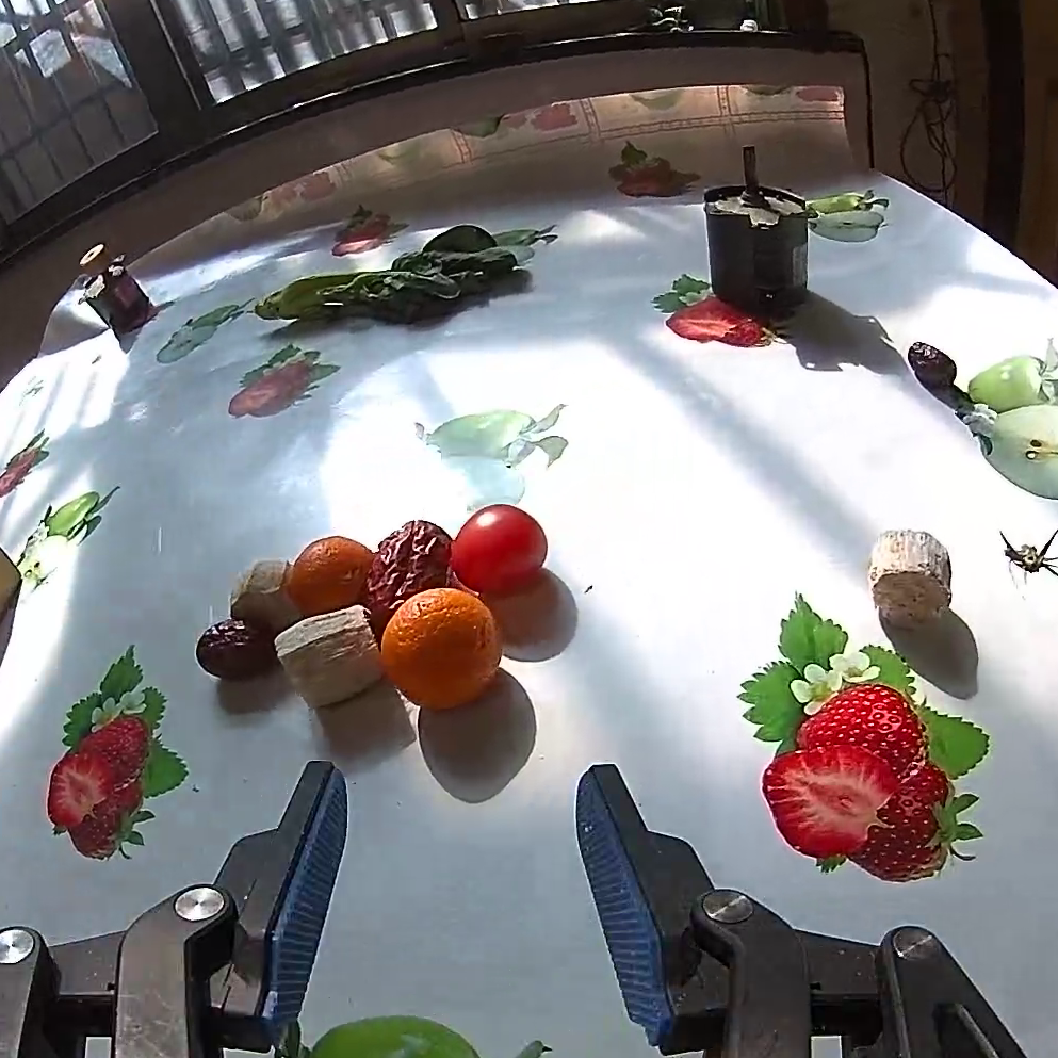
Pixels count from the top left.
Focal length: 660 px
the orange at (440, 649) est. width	3.5 cm
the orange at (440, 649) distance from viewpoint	18.9 cm
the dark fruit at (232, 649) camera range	22.7 cm
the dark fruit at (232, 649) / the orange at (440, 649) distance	8.5 cm
